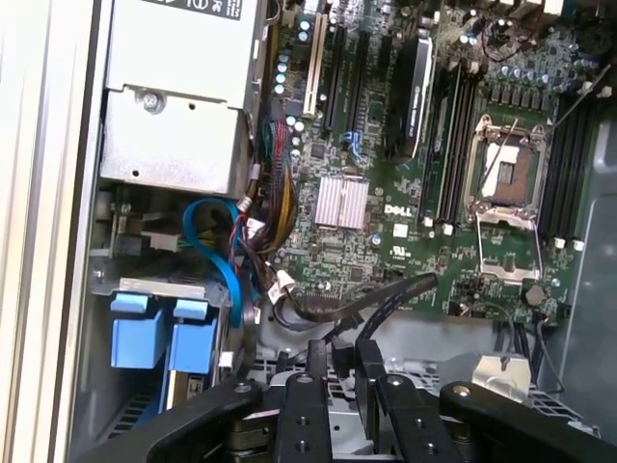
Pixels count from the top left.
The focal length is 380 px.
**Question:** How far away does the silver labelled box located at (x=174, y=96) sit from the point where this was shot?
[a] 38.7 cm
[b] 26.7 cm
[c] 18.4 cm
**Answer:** [c] 18.4 cm

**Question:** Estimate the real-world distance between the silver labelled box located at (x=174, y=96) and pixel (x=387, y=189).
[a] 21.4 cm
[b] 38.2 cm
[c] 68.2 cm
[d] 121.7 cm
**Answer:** [a] 21.4 cm

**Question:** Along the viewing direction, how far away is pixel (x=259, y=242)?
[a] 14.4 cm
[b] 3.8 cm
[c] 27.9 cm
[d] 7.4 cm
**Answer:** [c] 27.9 cm

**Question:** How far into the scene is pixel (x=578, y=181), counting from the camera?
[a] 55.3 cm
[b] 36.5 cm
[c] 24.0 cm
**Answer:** [b] 36.5 cm

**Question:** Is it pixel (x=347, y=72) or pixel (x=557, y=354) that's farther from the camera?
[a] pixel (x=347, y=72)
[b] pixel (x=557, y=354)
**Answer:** [b] pixel (x=557, y=354)

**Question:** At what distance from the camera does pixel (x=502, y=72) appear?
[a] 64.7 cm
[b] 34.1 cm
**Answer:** [b] 34.1 cm

